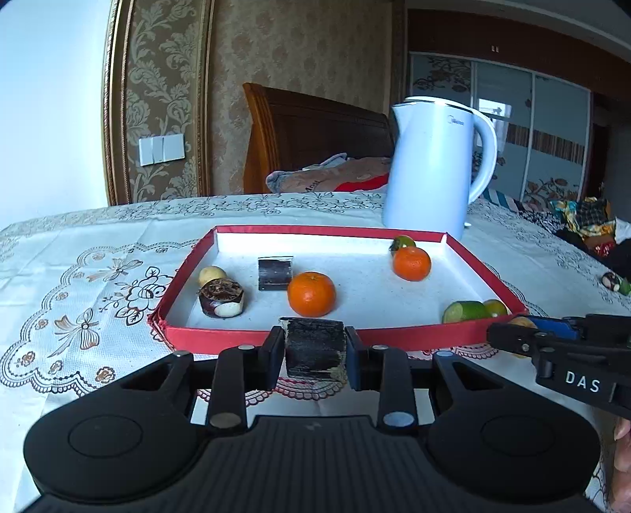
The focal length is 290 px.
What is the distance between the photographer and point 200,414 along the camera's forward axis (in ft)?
0.518

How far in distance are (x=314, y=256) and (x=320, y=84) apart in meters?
1.596

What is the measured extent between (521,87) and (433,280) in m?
3.646

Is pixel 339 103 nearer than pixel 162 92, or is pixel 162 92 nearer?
pixel 162 92

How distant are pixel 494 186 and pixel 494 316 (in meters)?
3.552

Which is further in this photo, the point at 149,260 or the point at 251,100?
the point at 251,100

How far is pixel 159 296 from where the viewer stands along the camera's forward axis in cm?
27.0

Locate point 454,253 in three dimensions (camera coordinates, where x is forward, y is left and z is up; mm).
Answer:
(358, -188, 12)

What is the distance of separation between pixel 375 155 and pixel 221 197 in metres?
1.858

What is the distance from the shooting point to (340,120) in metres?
1.681

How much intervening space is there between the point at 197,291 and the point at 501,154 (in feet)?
12.123

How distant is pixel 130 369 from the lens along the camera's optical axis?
18.3 cm

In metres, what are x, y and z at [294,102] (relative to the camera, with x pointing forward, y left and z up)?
(1.307, 0.088, 0.787)

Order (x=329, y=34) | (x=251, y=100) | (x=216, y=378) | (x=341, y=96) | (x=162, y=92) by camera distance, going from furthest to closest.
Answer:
(x=341, y=96)
(x=329, y=34)
(x=251, y=100)
(x=162, y=92)
(x=216, y=378)

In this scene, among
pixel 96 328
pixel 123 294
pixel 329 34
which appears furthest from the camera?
pixel 329 34

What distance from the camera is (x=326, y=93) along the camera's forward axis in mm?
1630

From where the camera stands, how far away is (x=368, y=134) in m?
2.060

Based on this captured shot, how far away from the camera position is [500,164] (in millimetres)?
2857

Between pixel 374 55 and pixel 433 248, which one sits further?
pixel 374 55

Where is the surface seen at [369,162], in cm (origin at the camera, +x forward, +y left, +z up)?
(165.2, -33.6, 58.6)

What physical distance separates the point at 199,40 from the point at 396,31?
2.447m

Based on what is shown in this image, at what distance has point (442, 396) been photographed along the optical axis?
0.074 metres

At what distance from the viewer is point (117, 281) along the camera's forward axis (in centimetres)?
28.8
